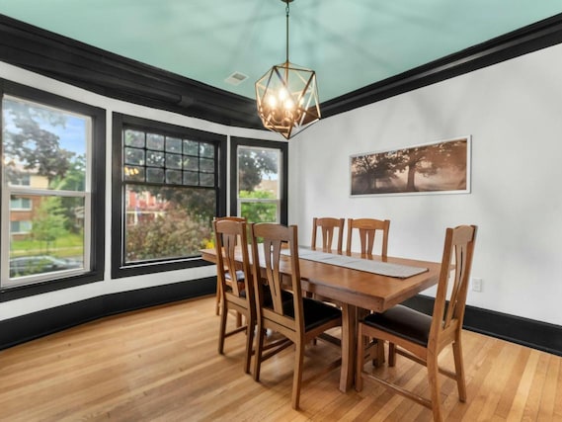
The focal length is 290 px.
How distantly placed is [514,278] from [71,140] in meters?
4.42

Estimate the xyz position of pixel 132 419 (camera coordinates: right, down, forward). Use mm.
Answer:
(-827, 1168, 1642)

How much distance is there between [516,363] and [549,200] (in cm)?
134

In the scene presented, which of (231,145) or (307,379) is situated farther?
(231,145)

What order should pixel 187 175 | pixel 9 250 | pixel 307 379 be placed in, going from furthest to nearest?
pixel 187 175, pixel 9 250, pixel 307 379

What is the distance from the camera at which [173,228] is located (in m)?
3.78

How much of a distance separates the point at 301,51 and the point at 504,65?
1.86 m

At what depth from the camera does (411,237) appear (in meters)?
3.18

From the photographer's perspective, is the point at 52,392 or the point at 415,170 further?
the point at 415,170

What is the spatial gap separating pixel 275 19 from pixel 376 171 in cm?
202

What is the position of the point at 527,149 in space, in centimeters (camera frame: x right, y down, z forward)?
(215, -53, 241)

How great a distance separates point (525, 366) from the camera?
2.09 metres

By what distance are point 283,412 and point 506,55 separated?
3.39m

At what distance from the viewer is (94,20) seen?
7.77 feet

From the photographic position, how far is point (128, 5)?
2187mm

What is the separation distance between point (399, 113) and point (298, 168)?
1734 mm

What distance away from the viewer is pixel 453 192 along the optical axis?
2.84m

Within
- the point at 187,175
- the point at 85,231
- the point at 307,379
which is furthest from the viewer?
the point at 187,175

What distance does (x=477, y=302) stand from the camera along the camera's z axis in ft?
8.85

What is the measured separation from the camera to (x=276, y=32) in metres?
2.45

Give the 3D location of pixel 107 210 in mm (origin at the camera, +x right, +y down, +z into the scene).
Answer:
(-1882, -11, 3194)

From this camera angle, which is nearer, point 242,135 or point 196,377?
point 196,377

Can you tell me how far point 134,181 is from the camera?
3459 millimetres
